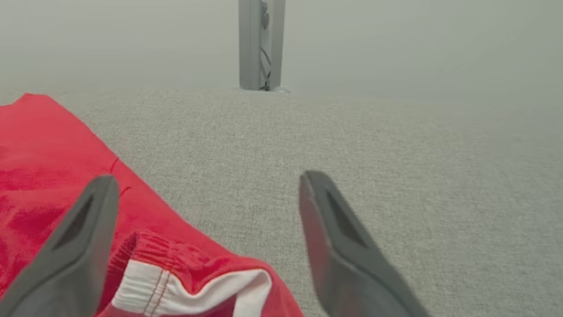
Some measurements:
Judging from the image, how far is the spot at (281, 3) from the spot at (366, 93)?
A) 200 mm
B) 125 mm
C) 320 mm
A
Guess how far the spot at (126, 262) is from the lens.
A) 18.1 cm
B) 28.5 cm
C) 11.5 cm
A
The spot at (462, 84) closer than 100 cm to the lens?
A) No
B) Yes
B
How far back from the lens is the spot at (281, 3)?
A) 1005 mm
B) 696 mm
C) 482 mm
B
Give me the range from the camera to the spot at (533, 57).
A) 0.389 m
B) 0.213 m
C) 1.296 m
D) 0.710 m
D
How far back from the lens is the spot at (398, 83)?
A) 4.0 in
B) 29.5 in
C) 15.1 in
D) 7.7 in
B
